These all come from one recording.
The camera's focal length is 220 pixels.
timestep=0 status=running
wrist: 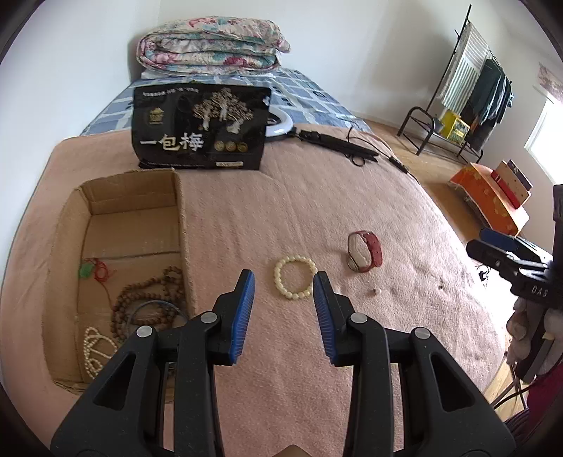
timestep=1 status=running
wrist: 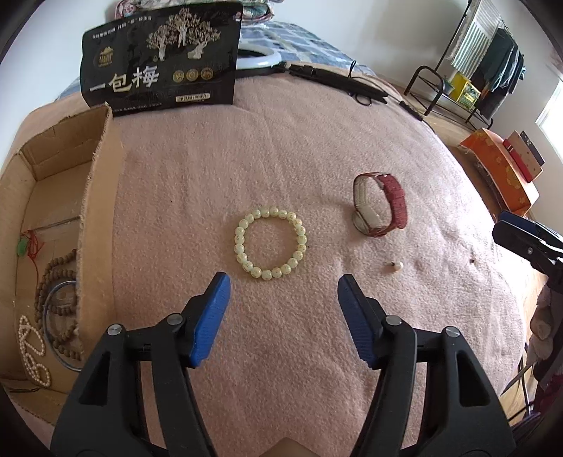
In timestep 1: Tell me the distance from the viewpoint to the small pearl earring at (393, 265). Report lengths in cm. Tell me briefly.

Depth: 18.1 centimeters.

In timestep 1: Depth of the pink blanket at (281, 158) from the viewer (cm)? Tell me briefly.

The camera is 22.3 centimeters from the pink blanket at (281, 158).

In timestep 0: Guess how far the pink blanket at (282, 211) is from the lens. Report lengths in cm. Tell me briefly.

33.5 centimeters or so.

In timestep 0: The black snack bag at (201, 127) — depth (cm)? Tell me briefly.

It's roughly 31.6 centimeters from the lens.

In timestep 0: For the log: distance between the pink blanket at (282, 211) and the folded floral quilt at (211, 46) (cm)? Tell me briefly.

approx 95.3 centimeters

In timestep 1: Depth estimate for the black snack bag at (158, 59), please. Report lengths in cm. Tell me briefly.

Depth: 18.6 centimeters.

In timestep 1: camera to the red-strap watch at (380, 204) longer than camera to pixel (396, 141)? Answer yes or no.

no

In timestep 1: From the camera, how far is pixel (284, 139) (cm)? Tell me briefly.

Pixel (284, 139) sits about 24.1 centimeters away.

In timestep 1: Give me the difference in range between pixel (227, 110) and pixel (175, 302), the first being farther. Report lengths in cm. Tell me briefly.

By about 12.3 centimeters.

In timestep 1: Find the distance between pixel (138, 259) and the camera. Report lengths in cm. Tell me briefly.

Looks like 14.0 centimeters.

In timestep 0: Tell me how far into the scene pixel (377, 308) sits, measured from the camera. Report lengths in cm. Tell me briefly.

25.8 centimeters or so.

